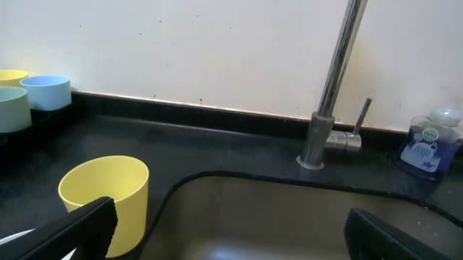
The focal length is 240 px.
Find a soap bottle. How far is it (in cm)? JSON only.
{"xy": [431, 144], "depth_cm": 44.9}
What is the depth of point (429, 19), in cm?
45.0
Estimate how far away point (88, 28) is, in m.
0.491
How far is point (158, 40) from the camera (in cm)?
49.0
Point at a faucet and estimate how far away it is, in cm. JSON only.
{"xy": [322, 138], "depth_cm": 41.5}
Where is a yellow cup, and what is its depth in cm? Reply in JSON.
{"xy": [111, 176], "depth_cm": 27.1}
